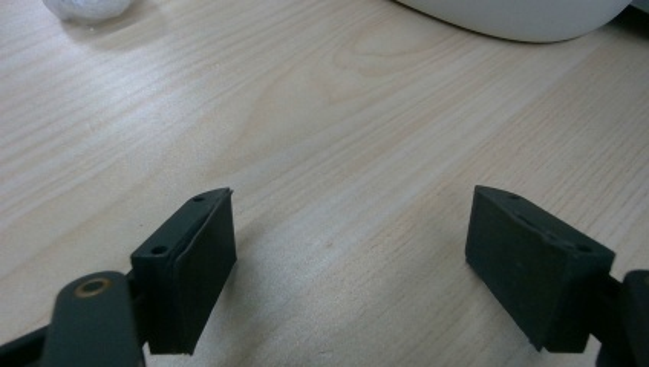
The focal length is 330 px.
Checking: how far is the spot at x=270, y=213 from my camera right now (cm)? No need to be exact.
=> I'd say 12 cm.
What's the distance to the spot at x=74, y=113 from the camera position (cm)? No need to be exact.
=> 14 cm from the camera.
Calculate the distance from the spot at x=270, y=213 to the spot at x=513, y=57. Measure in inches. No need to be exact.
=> It's about 5 in.
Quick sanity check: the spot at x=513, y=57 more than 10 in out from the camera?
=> Nope.
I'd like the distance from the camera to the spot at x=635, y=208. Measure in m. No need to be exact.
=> 0.11 m from the camera.
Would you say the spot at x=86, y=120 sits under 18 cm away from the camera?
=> Yep.
